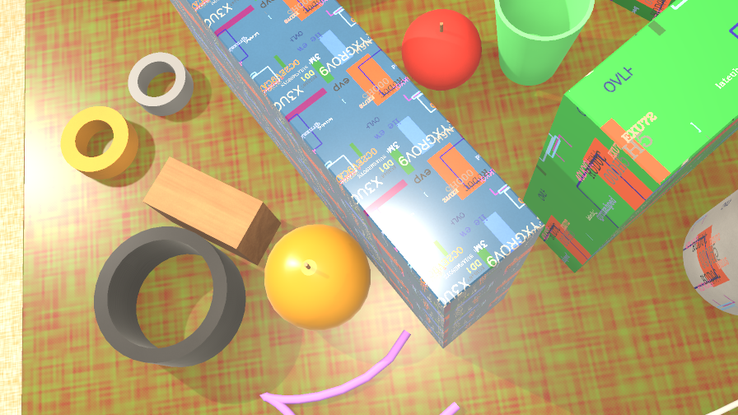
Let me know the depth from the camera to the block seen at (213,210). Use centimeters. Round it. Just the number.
48
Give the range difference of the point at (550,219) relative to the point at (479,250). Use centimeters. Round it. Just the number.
16
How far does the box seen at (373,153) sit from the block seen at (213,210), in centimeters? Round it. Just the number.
20
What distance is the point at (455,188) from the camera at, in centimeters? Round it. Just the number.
31
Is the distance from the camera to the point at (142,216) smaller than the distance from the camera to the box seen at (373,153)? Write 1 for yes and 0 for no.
0
